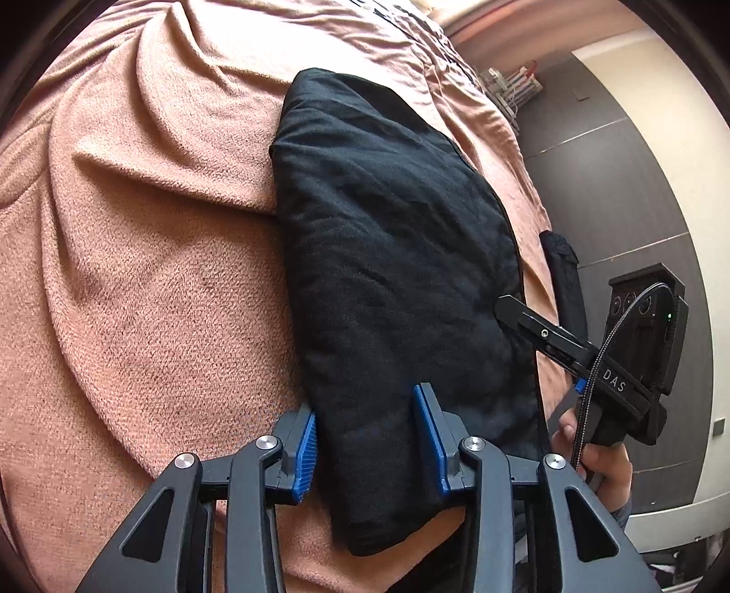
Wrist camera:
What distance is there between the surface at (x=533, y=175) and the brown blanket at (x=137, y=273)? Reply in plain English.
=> About 69.8 in, straight-line.
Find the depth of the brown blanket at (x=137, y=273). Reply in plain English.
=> 3.1 in from the camera.
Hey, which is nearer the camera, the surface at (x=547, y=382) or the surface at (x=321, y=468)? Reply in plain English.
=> Looks like the surface at (x=321, y=468).
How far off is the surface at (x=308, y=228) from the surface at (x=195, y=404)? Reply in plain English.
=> approx 3.1 in
